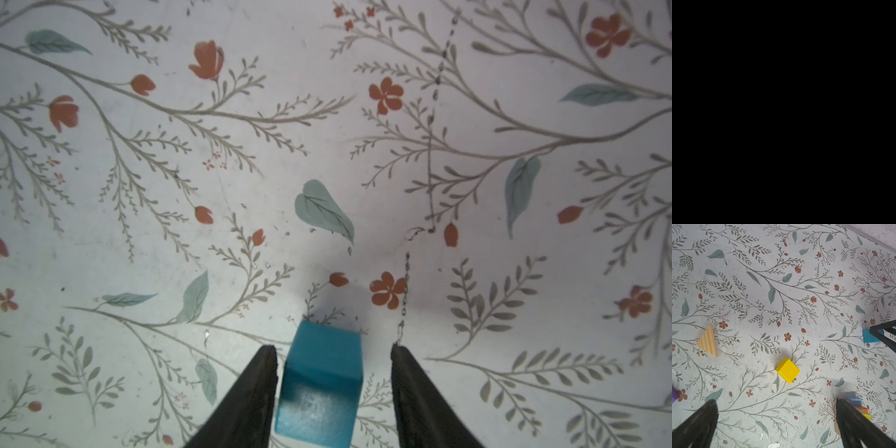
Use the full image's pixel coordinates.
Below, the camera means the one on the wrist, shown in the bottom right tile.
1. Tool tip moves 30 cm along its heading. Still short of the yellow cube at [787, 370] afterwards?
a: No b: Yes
a
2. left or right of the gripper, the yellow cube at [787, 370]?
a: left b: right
b
